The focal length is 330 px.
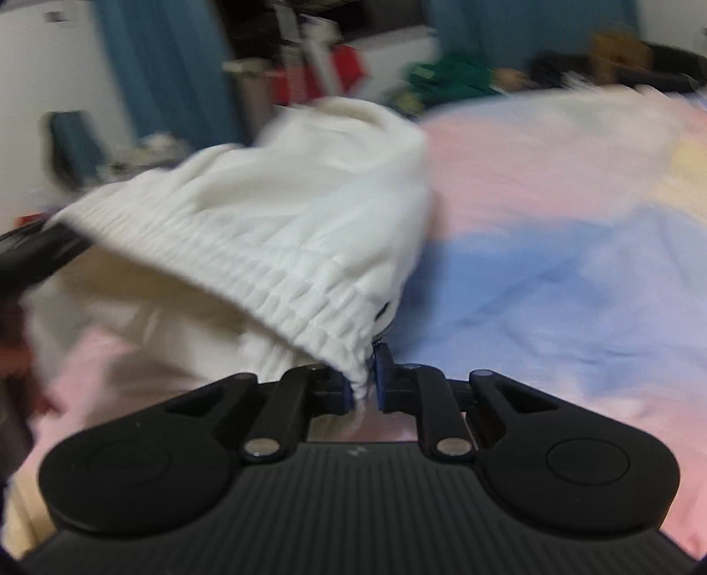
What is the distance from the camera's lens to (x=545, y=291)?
0.238 metres

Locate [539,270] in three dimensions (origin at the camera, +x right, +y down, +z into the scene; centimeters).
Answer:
(15.6, -0.7, 25.8)

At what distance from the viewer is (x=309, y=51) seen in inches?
41.15

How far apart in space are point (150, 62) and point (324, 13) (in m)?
1.123

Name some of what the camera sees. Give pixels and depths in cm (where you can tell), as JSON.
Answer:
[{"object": "white garment", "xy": [283, 221]}, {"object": "pastel bedspread", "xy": [552, 229], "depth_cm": 29.1}]

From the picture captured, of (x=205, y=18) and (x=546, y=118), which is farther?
(x=205, y=18)

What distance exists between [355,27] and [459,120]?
1493mm

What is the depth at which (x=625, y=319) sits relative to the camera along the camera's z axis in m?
0.188

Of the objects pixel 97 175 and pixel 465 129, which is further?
pixel 97 175

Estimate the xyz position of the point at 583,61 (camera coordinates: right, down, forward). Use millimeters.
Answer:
(1178, -1141, 1149)

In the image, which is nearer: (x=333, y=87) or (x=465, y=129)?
(x=465, y=129)

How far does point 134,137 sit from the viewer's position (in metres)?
1.717

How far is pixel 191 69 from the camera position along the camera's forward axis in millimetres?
1464

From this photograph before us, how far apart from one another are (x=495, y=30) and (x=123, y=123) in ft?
7.541

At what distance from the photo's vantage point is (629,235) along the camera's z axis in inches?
9.71

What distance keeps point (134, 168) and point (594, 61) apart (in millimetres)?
2414

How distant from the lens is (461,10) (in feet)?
3.806

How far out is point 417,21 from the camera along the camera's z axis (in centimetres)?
137.8
